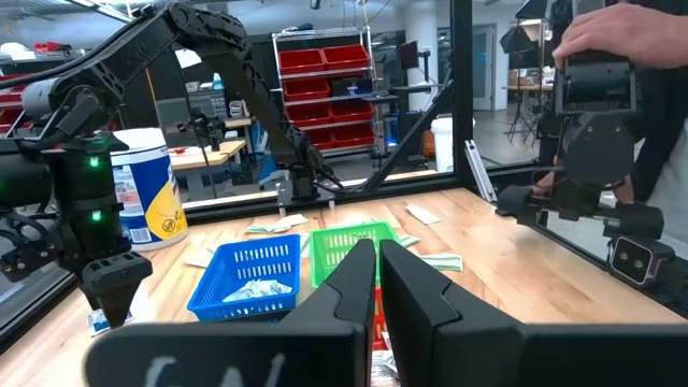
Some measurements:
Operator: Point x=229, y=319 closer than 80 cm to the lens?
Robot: Yes.
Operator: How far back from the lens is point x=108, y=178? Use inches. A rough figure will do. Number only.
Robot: 15
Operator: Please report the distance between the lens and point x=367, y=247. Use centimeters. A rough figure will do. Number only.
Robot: 10
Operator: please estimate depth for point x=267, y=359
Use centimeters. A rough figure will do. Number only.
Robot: 4
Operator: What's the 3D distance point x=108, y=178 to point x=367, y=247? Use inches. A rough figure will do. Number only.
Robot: 15
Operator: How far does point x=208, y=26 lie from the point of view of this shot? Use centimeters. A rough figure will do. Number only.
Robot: 48
